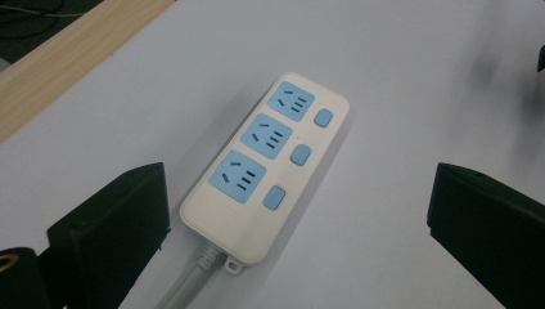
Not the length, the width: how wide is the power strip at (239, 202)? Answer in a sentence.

I'd estimate 71 mm.

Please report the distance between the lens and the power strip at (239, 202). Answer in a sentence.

It's roughly 207 mm from the lens.

